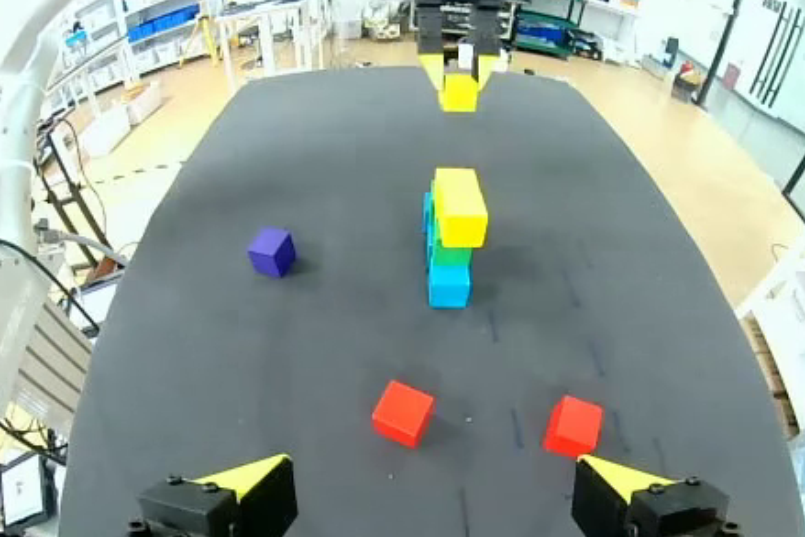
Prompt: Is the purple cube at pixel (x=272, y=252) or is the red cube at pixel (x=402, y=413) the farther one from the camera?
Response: the purple cube

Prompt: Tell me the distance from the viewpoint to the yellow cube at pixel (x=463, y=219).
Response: 10.1in

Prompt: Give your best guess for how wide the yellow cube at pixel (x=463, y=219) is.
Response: 1.4in

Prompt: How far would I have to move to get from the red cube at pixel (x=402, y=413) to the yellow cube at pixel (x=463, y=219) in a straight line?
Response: 5.3in

